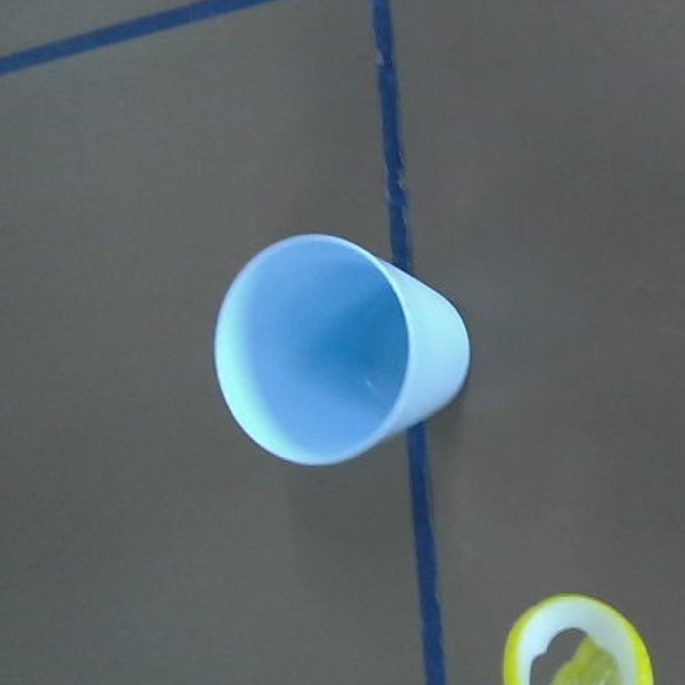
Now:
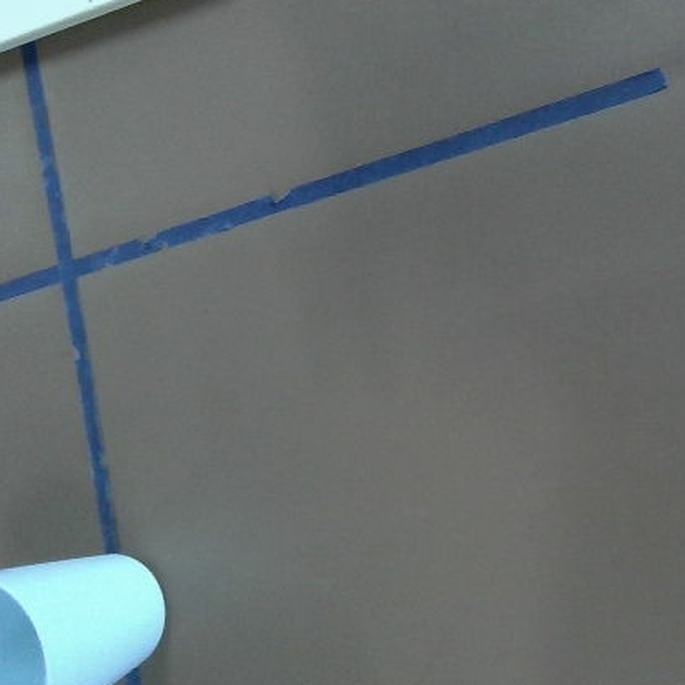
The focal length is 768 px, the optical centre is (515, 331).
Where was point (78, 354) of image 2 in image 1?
[382, 59]
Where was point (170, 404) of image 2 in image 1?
[494, 118]
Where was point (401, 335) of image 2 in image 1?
out of view
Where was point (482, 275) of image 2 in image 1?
out of view
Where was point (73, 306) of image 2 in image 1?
[381, 3]
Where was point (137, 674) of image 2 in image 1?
[421, 425]
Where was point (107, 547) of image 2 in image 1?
hidden
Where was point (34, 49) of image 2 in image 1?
out of view
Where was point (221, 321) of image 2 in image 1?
[571, 22]
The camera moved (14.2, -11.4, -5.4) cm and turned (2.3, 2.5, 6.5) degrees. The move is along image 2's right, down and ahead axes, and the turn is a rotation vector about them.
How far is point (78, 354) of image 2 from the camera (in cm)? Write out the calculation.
In image 1: (382, 59)
Lens distortion: small
Without the rotation = (382, 59) rotated by (-2.3, -2.5, -6.5) degrees = (321, 109)
Shift in y = 109 - 354 = -245 px
Pixels from centre = 109 - 331 = -222 px
Depth = (focal length · move down - pixels from centre · move ahead) / shift = (768 · (-11.4) - (-222) · (-5.4)) / (-245) = (-8755.2 - 1198.8) / (-245) = -9954 / (-245) = 40.6 cm
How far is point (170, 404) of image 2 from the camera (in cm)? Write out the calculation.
In image 1: (494, 118)
Lens distortion: small
Without the rotation = (494, 118) rotated by (-2.3, -2.5, -6.5) degrees = (439, 156)
Shift in x = 439 - 170 = 269 px
Pixels from centre = 439 - 515 = -76 px
Depth = (focal length · move right - pixels from centre · move ahead) / shift = (768 · 14.2 - (-76) · (-5.4)) / 269 = (10905.6 - 410.4) / 269 = 10495.2 / 269 = 39.0 cm
